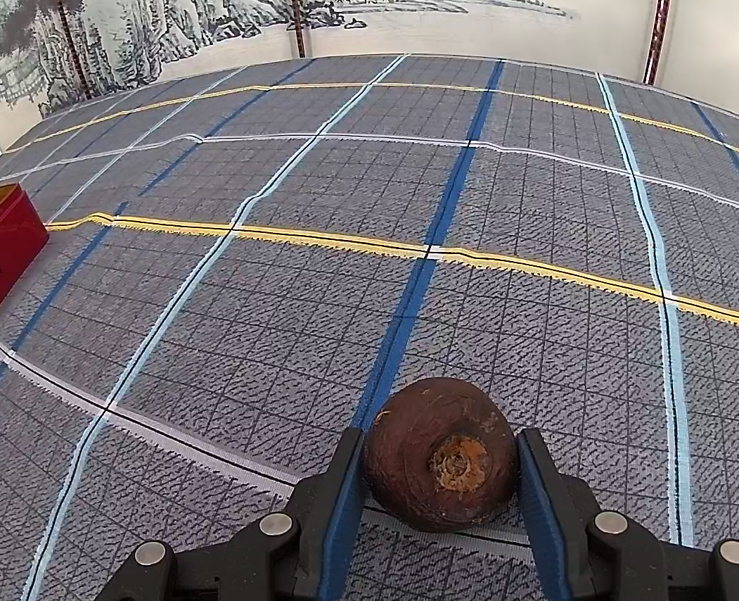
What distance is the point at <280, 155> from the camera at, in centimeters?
27.0 cm
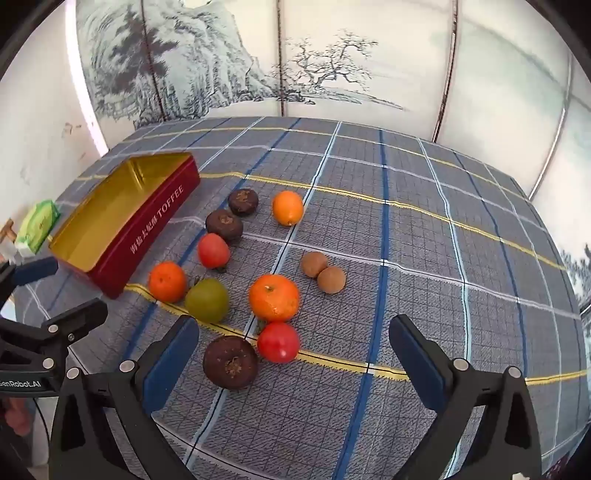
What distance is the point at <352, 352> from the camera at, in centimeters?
16.9 cm
